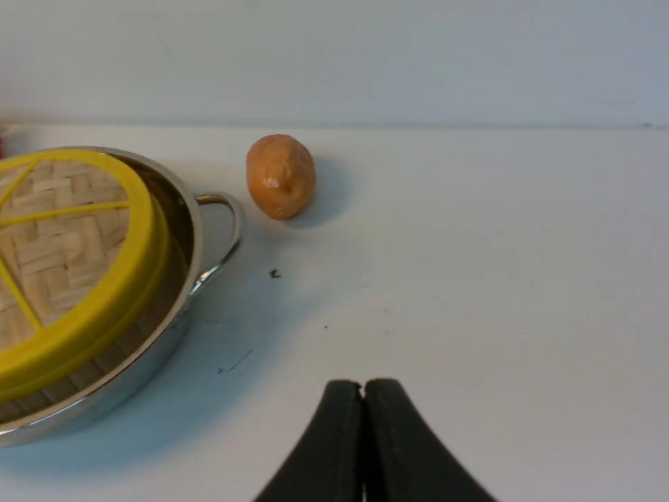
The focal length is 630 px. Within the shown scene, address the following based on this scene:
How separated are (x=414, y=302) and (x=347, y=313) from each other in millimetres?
54

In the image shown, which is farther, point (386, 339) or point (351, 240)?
point (351, 240)

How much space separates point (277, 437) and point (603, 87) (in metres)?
0.435

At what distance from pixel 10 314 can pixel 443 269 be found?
31.9cm

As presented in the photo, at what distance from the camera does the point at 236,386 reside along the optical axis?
0.466 metres

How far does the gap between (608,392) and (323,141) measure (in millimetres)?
364

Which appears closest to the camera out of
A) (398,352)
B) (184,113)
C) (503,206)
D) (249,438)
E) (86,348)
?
(86,348)

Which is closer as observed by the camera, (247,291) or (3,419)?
(3,419)

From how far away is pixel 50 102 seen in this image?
27.71 inches

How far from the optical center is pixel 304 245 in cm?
55.6

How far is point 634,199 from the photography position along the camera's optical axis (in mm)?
553

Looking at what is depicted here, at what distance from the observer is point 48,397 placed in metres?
0.402

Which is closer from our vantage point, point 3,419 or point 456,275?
point 3,419

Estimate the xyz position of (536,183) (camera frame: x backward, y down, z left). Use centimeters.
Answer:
(-57.8, -6.2, -18.5)

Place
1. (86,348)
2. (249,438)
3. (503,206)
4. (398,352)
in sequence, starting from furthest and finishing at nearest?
(503,206)
(398,352)
(249,438)
(86,348)

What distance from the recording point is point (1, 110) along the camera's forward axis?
2.361 ft

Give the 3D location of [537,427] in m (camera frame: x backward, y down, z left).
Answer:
(-0.421, 0.118, -0.136)

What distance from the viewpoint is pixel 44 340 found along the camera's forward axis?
391 mm

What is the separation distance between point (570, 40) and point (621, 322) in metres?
0.259

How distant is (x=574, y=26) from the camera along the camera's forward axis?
1.822 feet

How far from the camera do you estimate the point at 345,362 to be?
470 millimetres

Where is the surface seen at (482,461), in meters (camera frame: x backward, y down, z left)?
(-0.409, 0.137, -0.096)

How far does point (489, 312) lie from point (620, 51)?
275 mm
